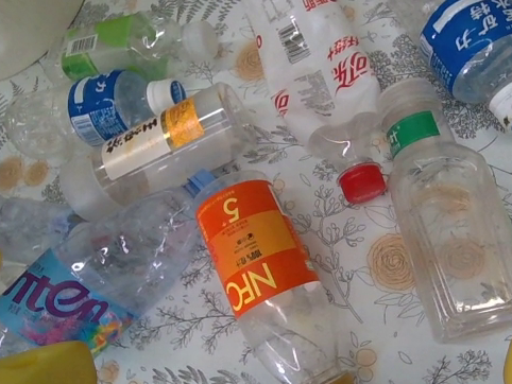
Which way should I push the blue-labelled bottle at pixel (x=477, y=39) to get it closer to the red cap at pixel (x=361, y=182): right or left, from the camera's view? Answer: Left.
If the gripper moved sideways into the blue-labelled bottle at pixel (x=477, y=39), which side of the gripper, left or right, would trail behind the contact, as the camera sees it? Answer: Left.
If the red cap at pixel (x=361, y=182) were nudged slightly to the right from the camera's view, would the red cap at pixel (x=361, y=182) and the red-lettered bottle at pixel (x=274, y=291) end up closer together or further apart? Answer: Further apart.
Pushing a blind up over this picture from the bottom, which disappears first: the red cap at pixel (x=361, y=182) or the red-lettered bottle at pixel (x=274, y=291)? Answer: The red-lettered bottle.
